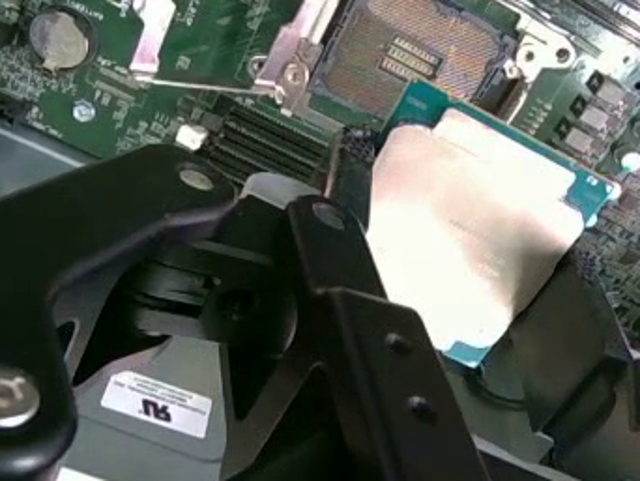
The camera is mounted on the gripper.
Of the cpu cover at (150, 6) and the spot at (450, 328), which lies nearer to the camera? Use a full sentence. Comparing the cpu cover at (150, 6) and the spot at (450, 328), the smaller distance from the camera belongs to the spot at (450, 328).
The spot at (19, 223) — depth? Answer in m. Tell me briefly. The spot at (19, 223) sits 0.087 m from the camera.
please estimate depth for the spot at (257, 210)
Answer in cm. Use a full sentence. The distance between the lens and the spot at (257, 210) is 12.0 cm.
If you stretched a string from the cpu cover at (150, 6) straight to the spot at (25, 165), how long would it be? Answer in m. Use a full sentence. The cpu cover at (150, 6) and the spot at (25, 165) are 0.095 m apart.
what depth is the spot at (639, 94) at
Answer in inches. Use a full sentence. Along the camera's viewing axis, the spot at (639, 94) is 10.5 in out.
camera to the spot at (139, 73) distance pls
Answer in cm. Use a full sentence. The spot at (139, 73) lies at roughly 22.8 cm from the camera.
